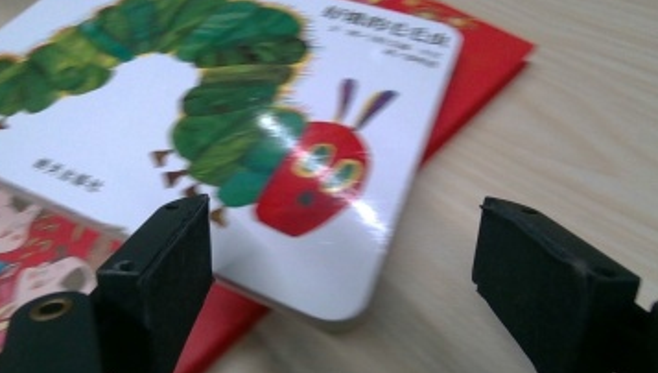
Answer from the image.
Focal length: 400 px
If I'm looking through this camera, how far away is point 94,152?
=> 12.4 centimetres.
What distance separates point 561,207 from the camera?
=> 14.3 centimetres.
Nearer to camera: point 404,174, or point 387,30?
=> Point 404,174.
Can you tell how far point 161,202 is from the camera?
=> 11.5 centimetres.
